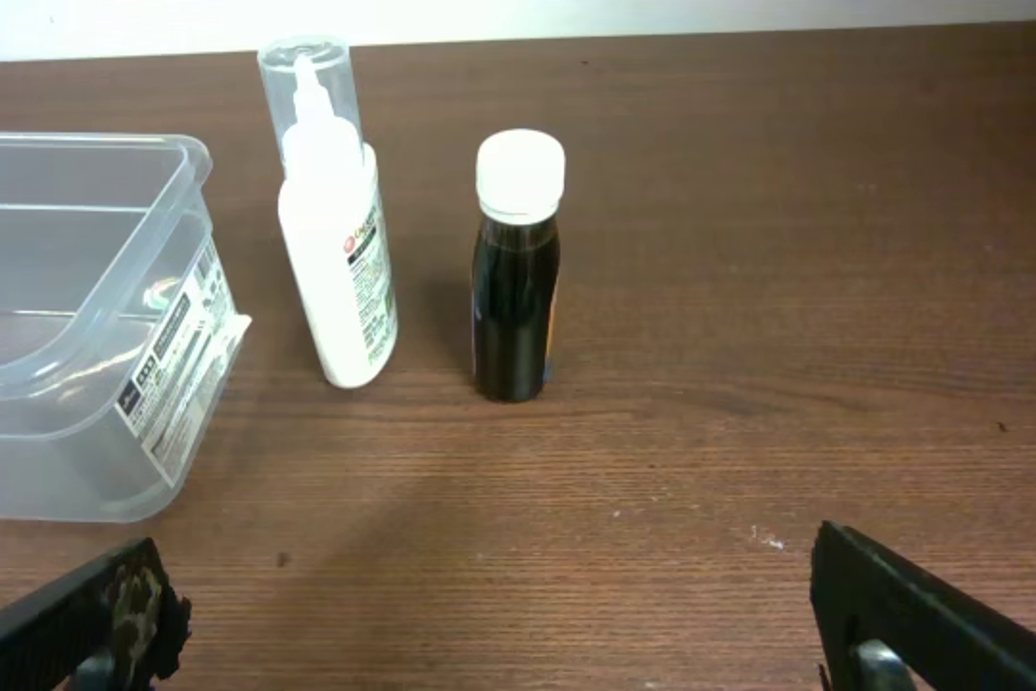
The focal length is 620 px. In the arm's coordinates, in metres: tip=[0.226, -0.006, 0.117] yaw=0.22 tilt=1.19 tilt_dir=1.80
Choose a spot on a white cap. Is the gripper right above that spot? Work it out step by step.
White cap: pixel (520, 156)
Where the gripper would land: below the image
Error right in the image ≈ 0.019 m
Error up in the image ≈ 0.152 m
Image right, in the arm's axes = (cos(yaw), sin(yaw)) = (cos(0.22), sin(0.22)) = (0.976, 0.218)
Image up, in the arm's axes = (-sin(yaw), cos(yaw)) = (-0.218, 0.976)
Move = error right × image right + error up × image up = 0.019 × (0.976, 0.218) + 0.152 × (-0.218, 0.976) = (-0.015, 0.152) m
Target = tip + move = (0.226, -0.006) + (-0.015, 0.152) = (0.211, 0.146) m
Length of the move = √((-0.015)² + 0.152²) = 0.153 m
Lined up (within 0.02 m)? 0.153 ≥ 0.02, so no
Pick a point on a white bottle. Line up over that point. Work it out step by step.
White bottle: pixel (329, 204)
Where the gripper would land: below the image
Error right in the image ≈ -0.049 m
Error up in the image ≈ 0.145 m
Image right, in the arm's axes = (cos(yaw), sin(yaw)) = (cos(0.22), sin(0.22)) = (0.976, 0.218)
Image up, in the arm's axes = (-sin(yaw), cos(yaw)) = (-0.218, 0.976)
Move = error right × image right + error up × image up = -0.049 × (0.976, 0.218) + 0.145 × (-0.218, 0.976) = (-0.079, 0.131) m
Target = tip + move = (0.226, -0.006) + (-0.079, 0.131) = (0.147, 0.125) m
Length of the move = √((-0.079)² + 0.131²) = 0.153 m
Lined up already (within 0.02 m)? 0.153 ≥ 0.02, so no
